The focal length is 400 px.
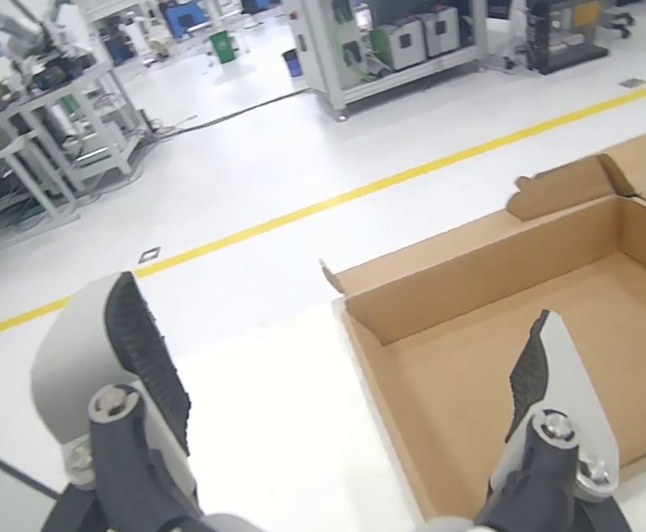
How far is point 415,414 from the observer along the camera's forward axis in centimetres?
34.0

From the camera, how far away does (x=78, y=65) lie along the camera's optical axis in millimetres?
3532

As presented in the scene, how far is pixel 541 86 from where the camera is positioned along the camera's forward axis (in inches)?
99.53

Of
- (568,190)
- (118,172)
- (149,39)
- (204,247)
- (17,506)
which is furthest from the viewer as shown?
(149,39)

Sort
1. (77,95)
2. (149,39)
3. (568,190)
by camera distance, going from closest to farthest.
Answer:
(568,190) → (77,95) → (149,39)

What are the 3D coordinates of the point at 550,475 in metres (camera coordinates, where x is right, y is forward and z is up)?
(0.043, 0.070, -0.040)

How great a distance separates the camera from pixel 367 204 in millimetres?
2031

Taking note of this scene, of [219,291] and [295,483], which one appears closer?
[295,483]

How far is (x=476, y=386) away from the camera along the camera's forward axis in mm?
349

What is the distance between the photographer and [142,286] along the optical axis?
81.52 inches

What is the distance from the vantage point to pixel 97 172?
3.556m

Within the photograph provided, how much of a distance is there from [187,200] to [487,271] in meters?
2.633

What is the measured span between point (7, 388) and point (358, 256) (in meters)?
1.709

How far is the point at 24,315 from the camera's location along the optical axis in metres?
2.224

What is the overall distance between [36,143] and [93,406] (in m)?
4.400

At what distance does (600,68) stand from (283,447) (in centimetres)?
317.6

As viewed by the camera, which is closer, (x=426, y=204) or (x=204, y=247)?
(x=426, y=204)

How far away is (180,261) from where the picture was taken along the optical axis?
2.155m

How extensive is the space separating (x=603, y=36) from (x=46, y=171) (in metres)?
4.525

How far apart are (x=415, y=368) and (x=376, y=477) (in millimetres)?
112

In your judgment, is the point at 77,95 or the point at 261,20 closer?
the point at 77,95

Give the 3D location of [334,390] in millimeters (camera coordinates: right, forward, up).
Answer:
(12, 400, -128)

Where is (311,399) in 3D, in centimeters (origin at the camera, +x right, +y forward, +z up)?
(-1.1, 39.8, -13.7)
